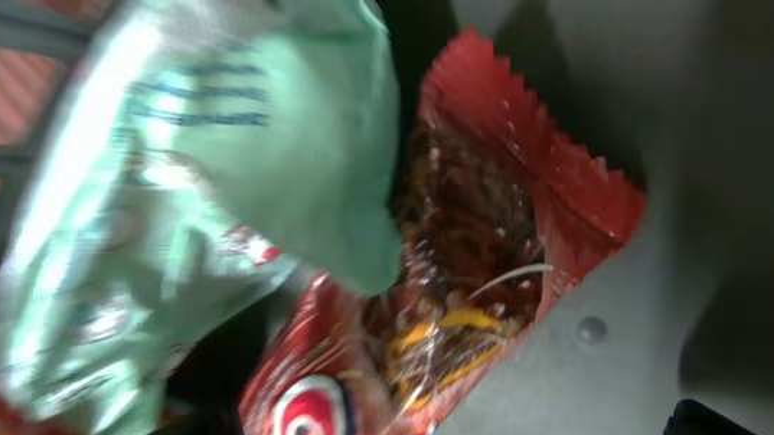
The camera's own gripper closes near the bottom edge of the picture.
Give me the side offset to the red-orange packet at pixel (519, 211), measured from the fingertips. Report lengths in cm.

Right 1.3 centimetres

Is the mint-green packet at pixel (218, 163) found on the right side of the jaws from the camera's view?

No

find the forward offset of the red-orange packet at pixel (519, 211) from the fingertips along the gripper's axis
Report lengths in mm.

~9 millimetres

